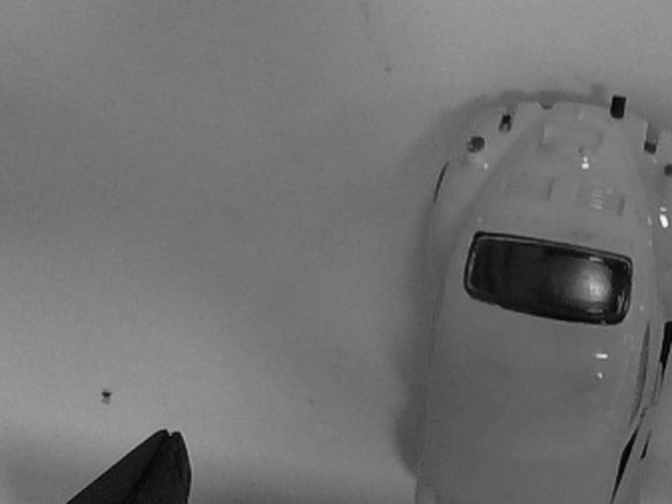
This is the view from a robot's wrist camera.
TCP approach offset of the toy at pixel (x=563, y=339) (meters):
0.029
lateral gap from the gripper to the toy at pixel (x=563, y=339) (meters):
right by 0.014
